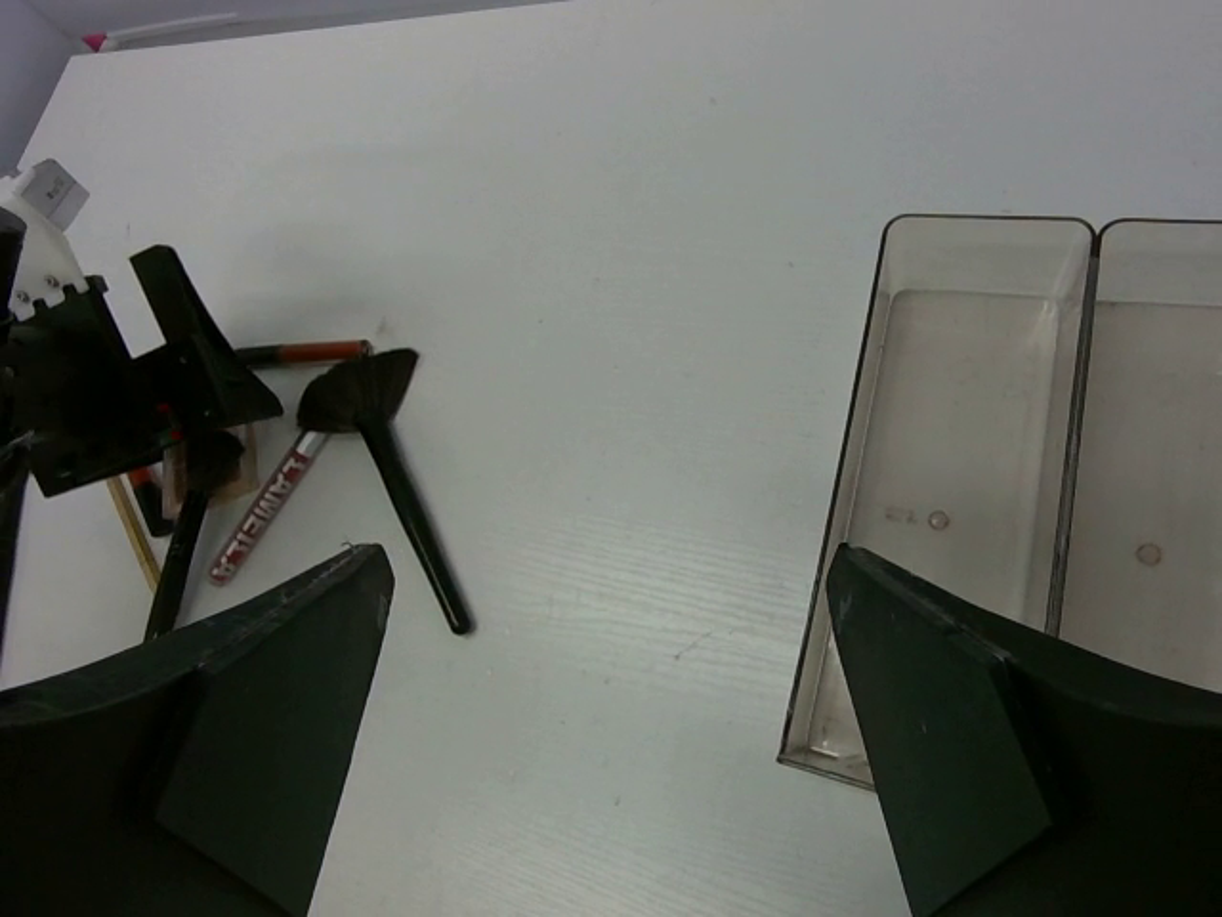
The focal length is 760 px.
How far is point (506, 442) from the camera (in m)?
0.412
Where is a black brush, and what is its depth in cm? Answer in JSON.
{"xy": [392, 476], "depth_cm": 41.7}
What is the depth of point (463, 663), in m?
0.379
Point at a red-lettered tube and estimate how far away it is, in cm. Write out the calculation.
Position in the image: (268, 501)
Opposite edges: (212, 583), (317, 432)
Apparent span = √((317 - 212)² + (583 - 432)²) = 184 px
Real span ≈ 10.8 cm
Depth = focal length × real span / apparent span = 760 × 10.8 / 184 = 44.6 cm
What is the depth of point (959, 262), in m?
0.329
